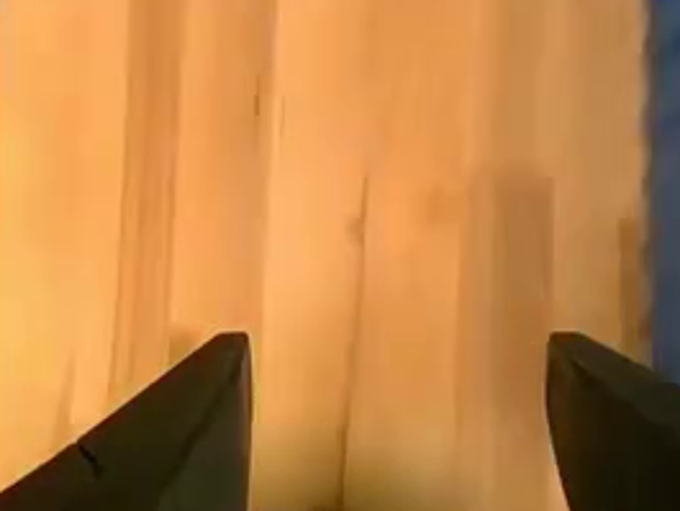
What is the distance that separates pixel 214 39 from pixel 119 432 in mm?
336

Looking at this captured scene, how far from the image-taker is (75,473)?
0.220 ft

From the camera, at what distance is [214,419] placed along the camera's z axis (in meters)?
0.080

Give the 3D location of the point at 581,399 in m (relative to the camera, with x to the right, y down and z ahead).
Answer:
(0.027, 0.016, 0.096)

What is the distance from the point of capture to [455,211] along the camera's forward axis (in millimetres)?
381

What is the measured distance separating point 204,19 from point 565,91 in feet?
0.558

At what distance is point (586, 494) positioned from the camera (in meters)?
0.095

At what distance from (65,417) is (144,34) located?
178 millimetres

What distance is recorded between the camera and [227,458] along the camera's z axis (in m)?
0.085

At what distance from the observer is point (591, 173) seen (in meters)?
0.379

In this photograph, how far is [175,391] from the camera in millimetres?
85

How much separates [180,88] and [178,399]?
1.058 ft

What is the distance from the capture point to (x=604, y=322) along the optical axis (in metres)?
0.373

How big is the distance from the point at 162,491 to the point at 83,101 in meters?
0.347

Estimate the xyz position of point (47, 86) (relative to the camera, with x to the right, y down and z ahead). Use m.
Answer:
(-0.136, -0.079, 0.385)

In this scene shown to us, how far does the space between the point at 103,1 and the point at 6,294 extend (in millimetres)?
143

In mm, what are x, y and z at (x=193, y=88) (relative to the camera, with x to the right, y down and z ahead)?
(-68, -78, 386)

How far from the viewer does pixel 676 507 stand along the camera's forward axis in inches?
3.03
